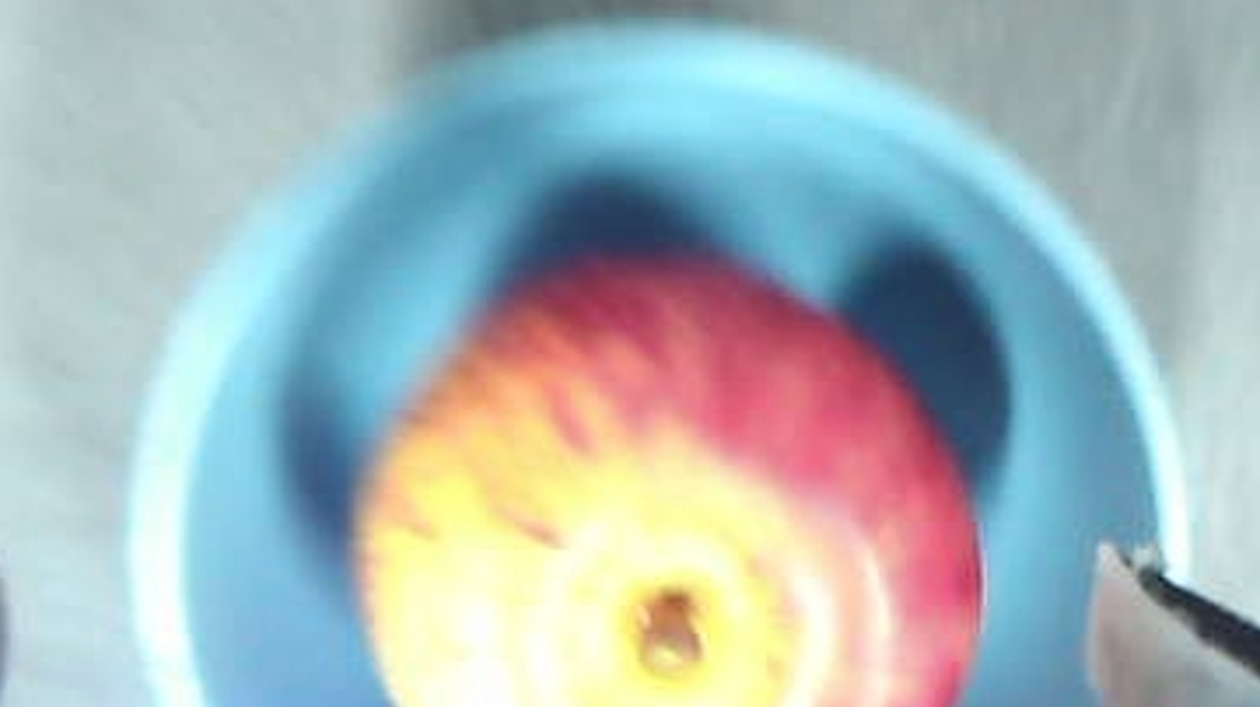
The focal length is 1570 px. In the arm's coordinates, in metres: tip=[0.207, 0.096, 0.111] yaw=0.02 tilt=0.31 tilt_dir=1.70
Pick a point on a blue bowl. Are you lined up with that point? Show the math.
Blue bowl: pixel (232, 614)
Where the gripper would land: (580, 495)
Gap right in the image: about -0.045 m
Gap up in the image: about -0.020 m
Image right, in the arm's axes = (cos(yaw), sin(yaw)) = (cos(0.02), sin(0.02)) = (1.000, 0.020)
Image up, in the arm's axes = (-sin(yaw), cos(yaw)) = (-0.020, 1.000)
Move = gap right * image right + gap up * image up = -0.045 * (1.000, 0.020) + (-0.020) * (-0.020, 1.000) = (-0.045, -0.021) m
Goal = tip + move = (0.207, 0.096) + (-0.045, -0.021) = (0.162, 0.075) m
Length of the move = sqrt((-0.045)^2 + (-0.021)^2) = 0.050 m
Lined up (within 0.02 m)? 0.050 >= 0.02, so no
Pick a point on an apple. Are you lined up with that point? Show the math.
Apple: pixel (677, 565)
Where the gripper would land: (580, 495)
Gap right in the image: about 0.011 m
Gap up in the image: about -0.008 m
Image right, in the arm's axes = (cos(yaw), sin(yaw)) = (cos(0.02), sin(0.02)) = (1.000, 0.020)
Image up, in the arm's axes = (-sin(yaw), cos(yaw)) = (-0.020, 1.000)
Move = gap right * image right + gap up * image up = 0.011 * (1.000, 0.020) + (-0.008) * (-0.020, 1.000) = (0.011, -0.008) m
Goal = tip + move = (0.207, 0.096) + (0.011, -0.008) = (0.218, 0.088) m
Length of the move = sqrt(0.011^2 + (-0.008)^2) = 0.014 m
Lined up (within 0.02 m)? 0.014 < 0.02, so yes
